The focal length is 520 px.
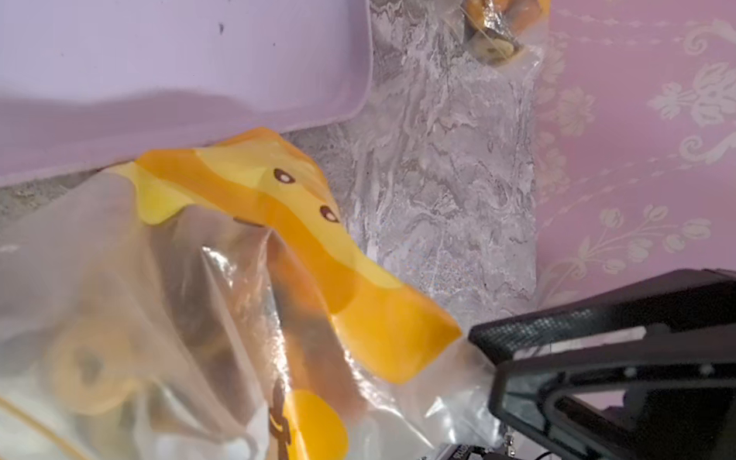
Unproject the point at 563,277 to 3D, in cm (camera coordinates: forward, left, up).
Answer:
(75.1, -23.1, -6.1)

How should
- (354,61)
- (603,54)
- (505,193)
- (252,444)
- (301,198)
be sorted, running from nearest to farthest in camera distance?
(252,444) → (301,198) → (354,61) → (505,193) → (603,54)

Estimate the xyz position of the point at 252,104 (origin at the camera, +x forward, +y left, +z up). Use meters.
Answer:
(0.238, 0.054, 0.053)

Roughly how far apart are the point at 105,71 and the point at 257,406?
0.121 m

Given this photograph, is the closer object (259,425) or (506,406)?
(259,425)

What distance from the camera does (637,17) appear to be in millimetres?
682

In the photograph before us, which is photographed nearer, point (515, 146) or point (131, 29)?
point (131, 29)

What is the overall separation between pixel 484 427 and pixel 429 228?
0.252 metres

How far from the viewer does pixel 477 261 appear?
51.4 centimetres

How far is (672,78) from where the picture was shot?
26.66 inches

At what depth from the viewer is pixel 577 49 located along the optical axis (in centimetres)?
70.8

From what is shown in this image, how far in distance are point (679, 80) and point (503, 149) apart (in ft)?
0.733

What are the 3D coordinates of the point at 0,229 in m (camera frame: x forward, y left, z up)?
(0.136, 0.110, 0.001)

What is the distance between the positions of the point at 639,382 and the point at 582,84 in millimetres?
605

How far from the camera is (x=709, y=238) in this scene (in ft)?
2.244

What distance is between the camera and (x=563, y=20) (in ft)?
2.332

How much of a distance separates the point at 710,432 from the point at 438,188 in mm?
284

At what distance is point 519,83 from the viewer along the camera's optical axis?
0.610 meters

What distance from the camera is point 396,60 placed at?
372mm

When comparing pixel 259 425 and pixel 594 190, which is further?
pixel 594 190

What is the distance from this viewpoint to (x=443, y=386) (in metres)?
0.168

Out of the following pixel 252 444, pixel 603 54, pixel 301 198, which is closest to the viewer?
pixel 252 444

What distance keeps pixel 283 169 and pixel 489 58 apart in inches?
14.30
